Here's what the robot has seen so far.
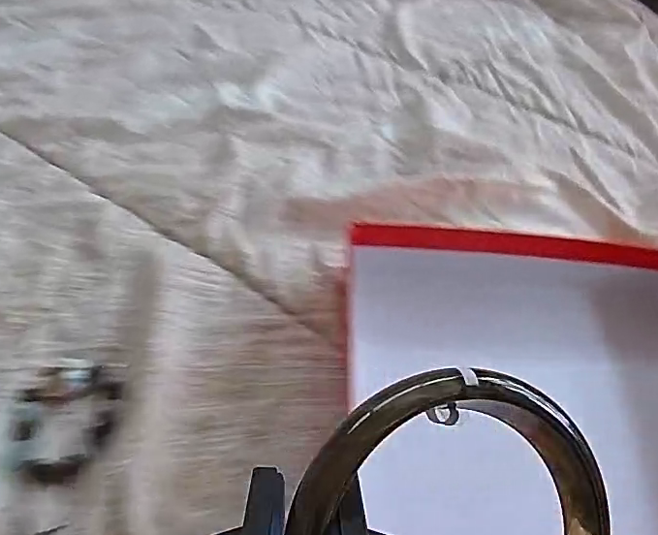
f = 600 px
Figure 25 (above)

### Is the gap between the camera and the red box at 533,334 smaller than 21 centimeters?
No.

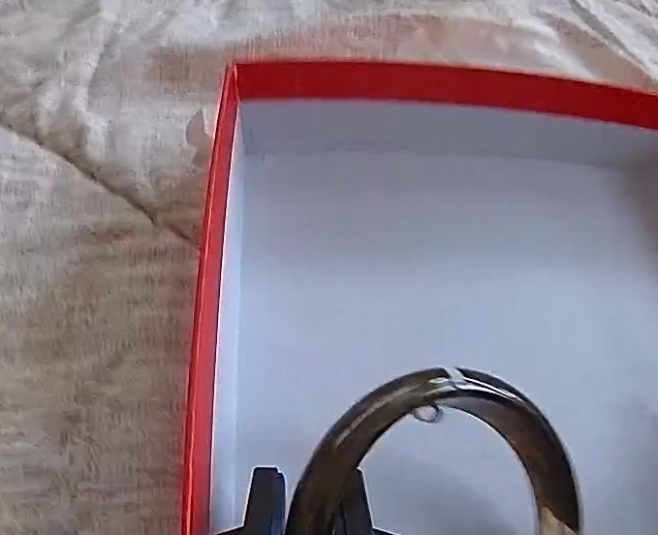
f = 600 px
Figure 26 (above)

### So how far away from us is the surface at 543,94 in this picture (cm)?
Its depth is about 19.1 centimeters.

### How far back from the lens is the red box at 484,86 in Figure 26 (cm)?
I'd estimate 18.8 centimeters.

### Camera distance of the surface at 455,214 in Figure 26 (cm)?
19.4 centimeters, roughly.

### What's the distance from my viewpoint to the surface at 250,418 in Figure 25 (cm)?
That's 26.5 centimeters.

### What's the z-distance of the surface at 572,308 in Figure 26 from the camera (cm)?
It's 17.6 centimeters away.

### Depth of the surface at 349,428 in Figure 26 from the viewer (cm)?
Estimated at 10.6 centimeters.

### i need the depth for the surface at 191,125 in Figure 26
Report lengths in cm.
That's 20.8 centimeters.

